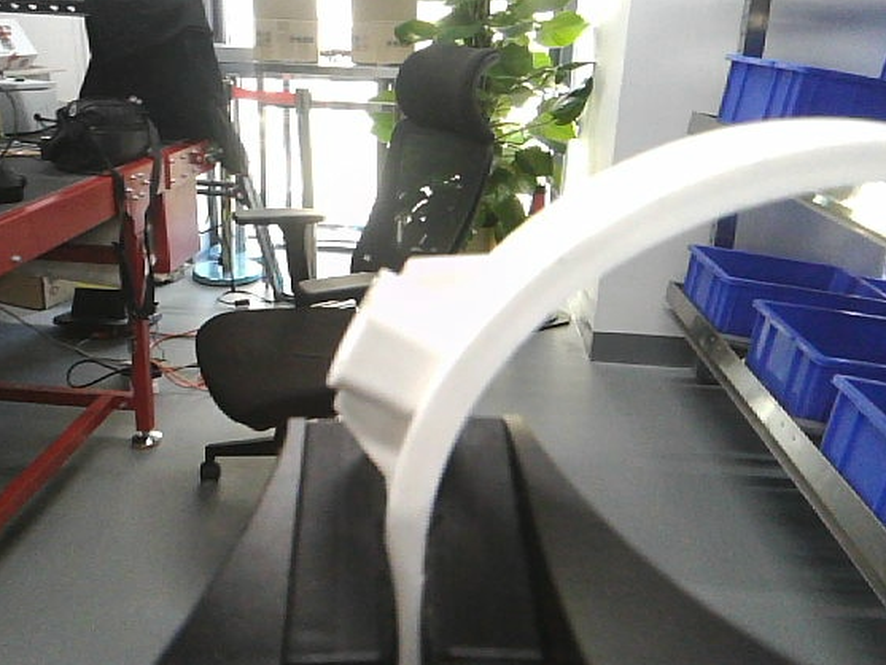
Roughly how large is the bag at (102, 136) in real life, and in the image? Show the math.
Real size ≈ 25.1 cm
Opposite edges: (51, 136), (151, 136)
Size in pixels = 151 - 51 = 100 px
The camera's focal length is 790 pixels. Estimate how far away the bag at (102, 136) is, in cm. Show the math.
Depth = focal length · real size / size in pixels = 790 · 25.1 / 100 = 198.3 cm
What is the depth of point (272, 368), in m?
1.728
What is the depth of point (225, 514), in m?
1.879
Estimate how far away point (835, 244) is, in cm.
245.3
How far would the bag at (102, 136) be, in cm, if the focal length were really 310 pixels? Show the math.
Depth = focal length · real size / size in pixels = 310 · 25.1 / 100 = 77.8 cm
